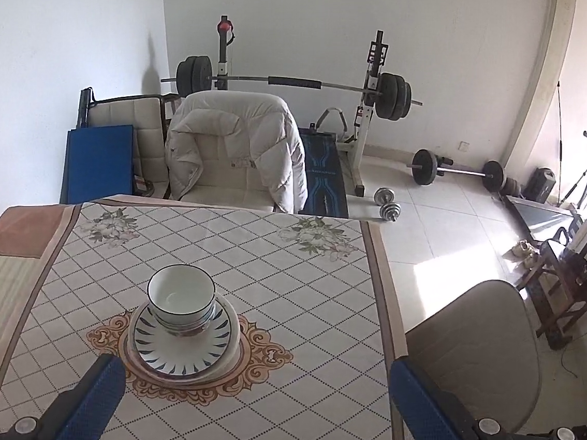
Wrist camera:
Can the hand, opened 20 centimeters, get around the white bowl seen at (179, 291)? Yes.
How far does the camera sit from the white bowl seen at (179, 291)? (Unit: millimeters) 525 millimeters.
